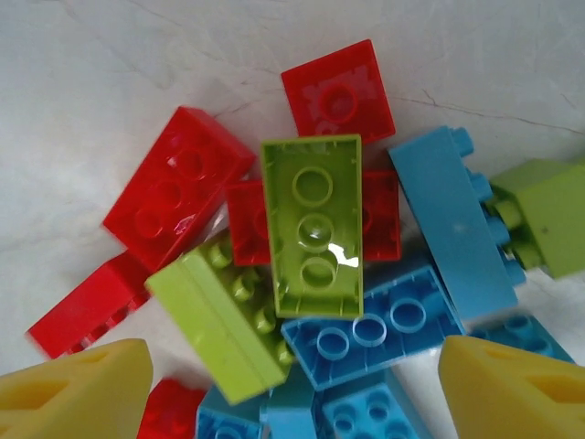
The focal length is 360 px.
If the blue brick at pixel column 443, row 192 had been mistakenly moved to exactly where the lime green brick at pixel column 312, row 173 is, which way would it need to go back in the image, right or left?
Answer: right
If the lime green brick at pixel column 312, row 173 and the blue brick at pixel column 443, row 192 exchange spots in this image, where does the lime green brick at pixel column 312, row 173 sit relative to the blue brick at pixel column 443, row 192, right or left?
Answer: right
